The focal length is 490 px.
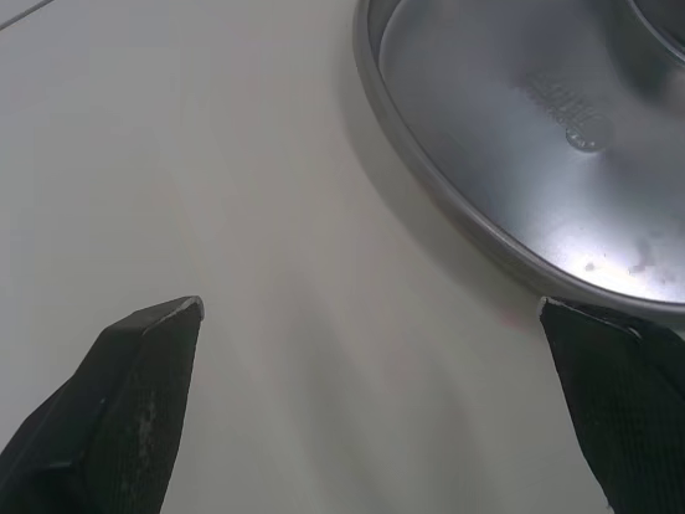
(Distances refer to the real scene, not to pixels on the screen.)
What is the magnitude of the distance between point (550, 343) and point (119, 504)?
0.081 meters

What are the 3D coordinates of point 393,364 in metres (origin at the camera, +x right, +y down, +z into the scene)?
(0.015, 0.032, 0.147)

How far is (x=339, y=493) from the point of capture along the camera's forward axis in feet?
0.443

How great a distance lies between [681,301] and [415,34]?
0.433 ft

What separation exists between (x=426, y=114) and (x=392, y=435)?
0.111 meters

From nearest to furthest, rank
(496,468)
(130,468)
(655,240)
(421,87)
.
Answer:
(130,468) < (496,468) < (655,240) < (421,87)

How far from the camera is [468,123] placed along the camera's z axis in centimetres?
17.7

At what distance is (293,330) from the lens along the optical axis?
156 mm

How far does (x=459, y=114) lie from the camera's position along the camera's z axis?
0.586 feet

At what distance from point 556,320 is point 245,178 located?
0.124m

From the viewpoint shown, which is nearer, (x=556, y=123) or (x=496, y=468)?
(x=496, y=468)

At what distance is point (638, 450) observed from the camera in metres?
0.070

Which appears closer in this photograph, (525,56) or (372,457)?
(372,457)

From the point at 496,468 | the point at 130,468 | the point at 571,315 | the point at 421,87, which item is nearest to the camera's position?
the point at 130,468

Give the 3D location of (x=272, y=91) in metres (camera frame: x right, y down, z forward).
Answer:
(-0.028, -0.067, 0.197)

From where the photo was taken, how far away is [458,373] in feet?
0.467

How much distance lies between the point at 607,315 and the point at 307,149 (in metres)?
0.126

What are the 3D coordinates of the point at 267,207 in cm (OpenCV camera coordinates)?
(-2.7, -1.7, 17.6)

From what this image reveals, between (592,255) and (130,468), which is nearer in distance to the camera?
(130,468)

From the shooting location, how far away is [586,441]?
0.083 m

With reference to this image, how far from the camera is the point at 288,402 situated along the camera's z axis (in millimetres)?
146

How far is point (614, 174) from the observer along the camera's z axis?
0.533 feet
